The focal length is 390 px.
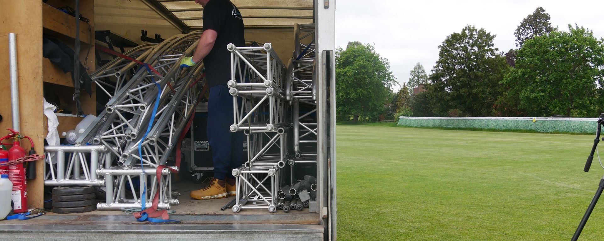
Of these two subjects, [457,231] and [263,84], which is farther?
[457,231]

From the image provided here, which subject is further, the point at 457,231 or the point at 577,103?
the point at 577,103

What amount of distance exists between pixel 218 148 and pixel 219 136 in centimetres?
13

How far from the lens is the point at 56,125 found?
333 cm

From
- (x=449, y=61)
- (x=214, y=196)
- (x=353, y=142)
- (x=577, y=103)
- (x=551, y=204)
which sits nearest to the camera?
(x=214, y=196)

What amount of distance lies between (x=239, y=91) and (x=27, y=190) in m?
1.91

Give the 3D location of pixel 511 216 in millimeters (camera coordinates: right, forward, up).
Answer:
(2723, 5066, -1244)

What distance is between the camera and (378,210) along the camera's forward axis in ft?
17.5

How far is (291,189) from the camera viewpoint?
349 centimetres

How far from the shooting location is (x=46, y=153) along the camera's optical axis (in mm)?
3328

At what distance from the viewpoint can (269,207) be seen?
10.4 feet

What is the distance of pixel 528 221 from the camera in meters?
4.78

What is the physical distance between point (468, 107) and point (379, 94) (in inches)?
777

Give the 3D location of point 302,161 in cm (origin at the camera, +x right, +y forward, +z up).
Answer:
(1, 450, -48)

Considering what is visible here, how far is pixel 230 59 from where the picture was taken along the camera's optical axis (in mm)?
4098

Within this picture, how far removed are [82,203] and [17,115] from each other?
86 centimetres

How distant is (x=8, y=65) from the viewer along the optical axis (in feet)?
9.88

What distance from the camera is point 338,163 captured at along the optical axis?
10.5 m

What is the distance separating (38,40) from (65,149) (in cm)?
92

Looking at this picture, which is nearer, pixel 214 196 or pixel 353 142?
pixel 214 196

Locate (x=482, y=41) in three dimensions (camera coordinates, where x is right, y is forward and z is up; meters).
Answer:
(23.06, 49.88, 10.15)

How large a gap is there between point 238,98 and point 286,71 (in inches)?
41.0

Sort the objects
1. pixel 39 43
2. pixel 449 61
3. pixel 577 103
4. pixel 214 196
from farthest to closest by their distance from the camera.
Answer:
pixel 449 61 > pixel 577 103 > pixel 214 196 > pixel 39 43
